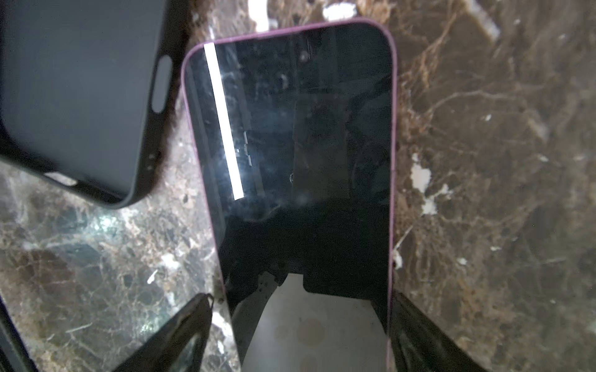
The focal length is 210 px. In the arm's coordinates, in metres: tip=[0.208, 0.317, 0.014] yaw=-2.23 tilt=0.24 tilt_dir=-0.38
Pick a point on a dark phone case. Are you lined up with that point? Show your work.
Dark phone case: at (85, 75)
Where the gripper would land: (296, 300)
Offset right in the image ≈ -0.083 m
Offset up in the image ≈ 0.091 m
Image right, in the arm's axes = (cos(yaw), sin(yaw)) = (cos(-2.23), sin(-2.23)) = (-0.612, -0.790)
Image up, in the arm's axes = (-sin(yaw), cos(yaw)) = (0.790, -0.612)
Move = offset right * image right + offset up * image up = -0.083 * (-0.612, -0.790) + 0.091 * (0.790, -0.612) = (0.123, 0.010) m
Target = tip + move = (0.208, 0.317) + (0.123, 0.010) = (0.331, 0.327) m
Length of the move = sqrt(0.123^2 + 0.010^2) = 0.123 m
Lined up (within 0.02 m)? 0.123 >= 0.02, so no
